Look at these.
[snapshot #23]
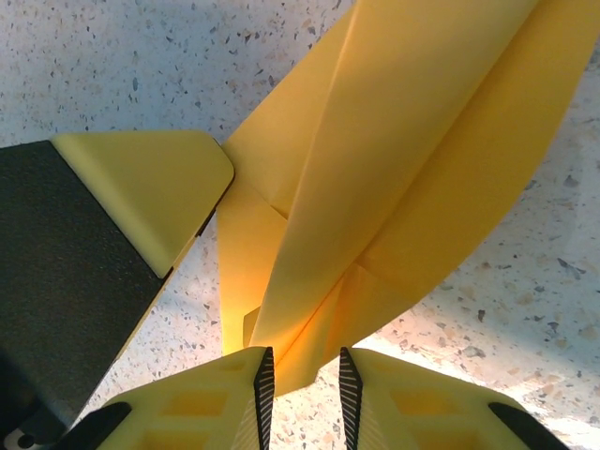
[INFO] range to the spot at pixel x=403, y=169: 11 centimeters.
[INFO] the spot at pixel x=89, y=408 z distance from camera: 21 centimeters.
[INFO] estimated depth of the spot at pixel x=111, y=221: 7 centimeters.
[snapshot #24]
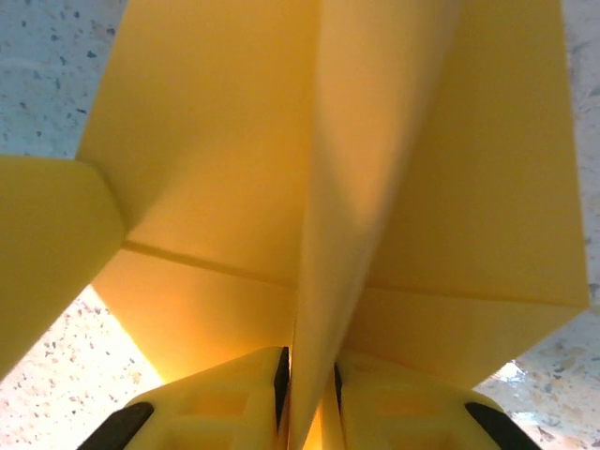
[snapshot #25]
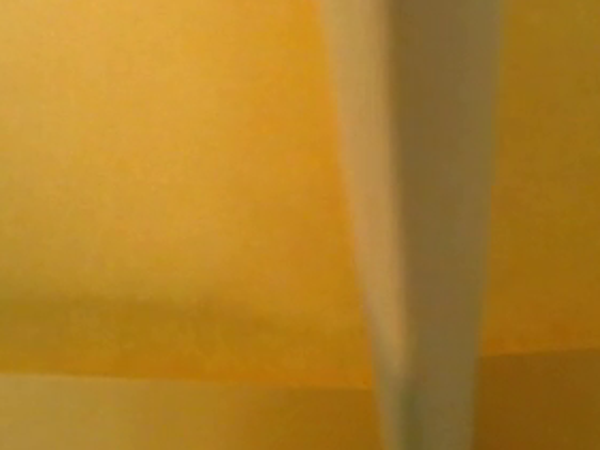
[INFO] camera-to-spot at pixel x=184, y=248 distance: 9 centimeters.
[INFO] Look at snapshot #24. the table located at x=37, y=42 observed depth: 10 centimeters.
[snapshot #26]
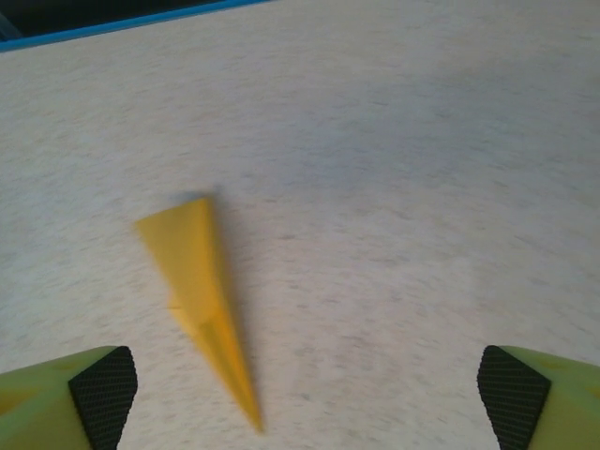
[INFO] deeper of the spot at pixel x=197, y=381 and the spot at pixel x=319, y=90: The spot at pixel x=319, y=90.
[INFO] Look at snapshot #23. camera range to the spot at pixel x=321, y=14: 12 centimeters.
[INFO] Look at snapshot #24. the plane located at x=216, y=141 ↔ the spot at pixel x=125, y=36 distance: 3 centimeters.
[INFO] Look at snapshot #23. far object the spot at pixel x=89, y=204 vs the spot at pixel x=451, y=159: The spot at pixel x=451, y=159.
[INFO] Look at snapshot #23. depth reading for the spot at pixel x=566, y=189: 9 centimeters.
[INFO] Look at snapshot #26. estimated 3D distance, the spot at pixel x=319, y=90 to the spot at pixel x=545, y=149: 21 centimeters.
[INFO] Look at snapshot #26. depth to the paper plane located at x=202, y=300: 28 centimeters.
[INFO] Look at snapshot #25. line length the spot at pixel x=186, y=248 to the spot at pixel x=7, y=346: 2 centimeters.
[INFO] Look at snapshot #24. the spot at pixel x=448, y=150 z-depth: 7 centimeters.
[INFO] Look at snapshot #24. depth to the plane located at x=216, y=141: 9 centimeters.
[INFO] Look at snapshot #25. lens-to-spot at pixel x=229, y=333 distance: 8 centimeters.
